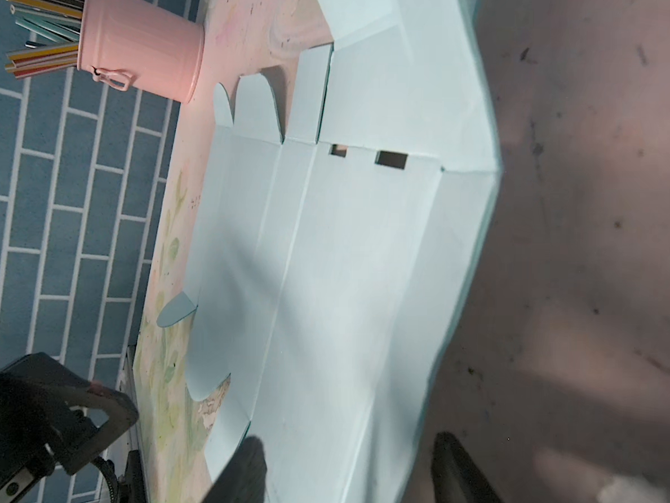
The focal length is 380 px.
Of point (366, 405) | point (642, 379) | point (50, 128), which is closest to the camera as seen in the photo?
point (642, 379)

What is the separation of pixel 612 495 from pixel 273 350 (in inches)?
5.50

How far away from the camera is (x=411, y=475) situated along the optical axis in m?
0.121

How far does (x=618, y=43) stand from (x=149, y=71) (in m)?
0.467

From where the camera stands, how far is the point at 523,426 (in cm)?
9.4

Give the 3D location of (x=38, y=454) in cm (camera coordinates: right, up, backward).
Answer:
(-16.8, -10.7, -22.3)

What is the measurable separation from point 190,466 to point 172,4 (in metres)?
0.560

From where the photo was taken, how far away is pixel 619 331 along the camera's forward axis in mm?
79

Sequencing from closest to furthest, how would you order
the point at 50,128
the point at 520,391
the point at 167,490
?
the point at 520,391 < the point at 167,490 < the point at 50,128

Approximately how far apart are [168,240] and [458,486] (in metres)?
0.472

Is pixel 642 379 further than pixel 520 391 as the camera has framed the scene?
No

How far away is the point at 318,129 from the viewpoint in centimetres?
17.3

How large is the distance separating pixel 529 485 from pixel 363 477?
0.053 metres

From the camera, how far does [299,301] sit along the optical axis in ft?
0.551

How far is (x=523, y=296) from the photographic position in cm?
9.7

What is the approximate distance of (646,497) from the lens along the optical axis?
0.241 feet

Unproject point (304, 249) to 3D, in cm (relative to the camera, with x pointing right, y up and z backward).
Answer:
(-1.3, 0.1, -16.9)

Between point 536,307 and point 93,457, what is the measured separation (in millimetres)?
231

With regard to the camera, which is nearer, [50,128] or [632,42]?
[632,42]

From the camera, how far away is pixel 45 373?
0.206 m

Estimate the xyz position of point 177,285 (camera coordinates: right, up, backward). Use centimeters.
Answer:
(-16.7, -3.3, -41.2)

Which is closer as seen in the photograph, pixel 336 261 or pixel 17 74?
pixel 336 261

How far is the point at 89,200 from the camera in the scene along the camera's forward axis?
0.560 metres
